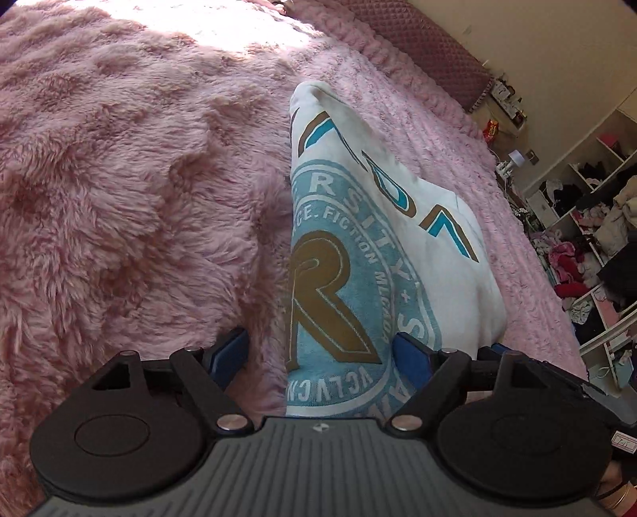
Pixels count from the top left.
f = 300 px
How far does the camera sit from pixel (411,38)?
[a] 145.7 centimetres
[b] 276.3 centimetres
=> a
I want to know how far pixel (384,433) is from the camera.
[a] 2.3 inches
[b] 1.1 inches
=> a
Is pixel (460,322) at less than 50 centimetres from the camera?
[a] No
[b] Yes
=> b
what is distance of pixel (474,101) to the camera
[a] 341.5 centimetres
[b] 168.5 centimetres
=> b
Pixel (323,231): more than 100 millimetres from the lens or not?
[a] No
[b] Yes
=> b
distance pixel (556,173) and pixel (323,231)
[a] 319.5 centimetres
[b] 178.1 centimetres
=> a
